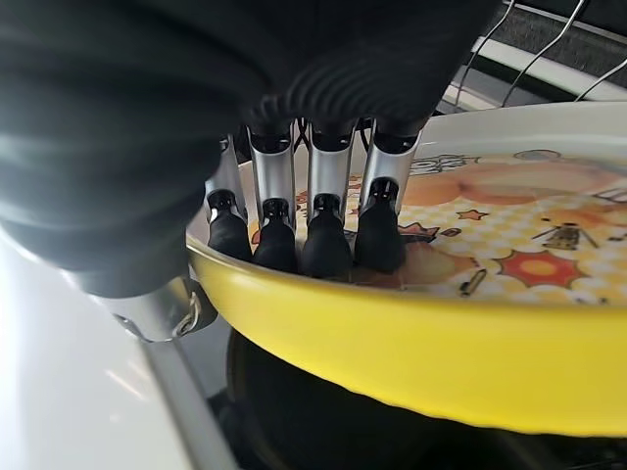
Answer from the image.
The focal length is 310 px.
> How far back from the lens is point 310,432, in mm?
161 millimeters
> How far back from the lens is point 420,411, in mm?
77 millimeters
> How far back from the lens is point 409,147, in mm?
122 millimeters
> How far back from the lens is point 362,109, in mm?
81 millimeters
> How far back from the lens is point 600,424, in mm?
60 millimeters
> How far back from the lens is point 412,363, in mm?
71 millimeters
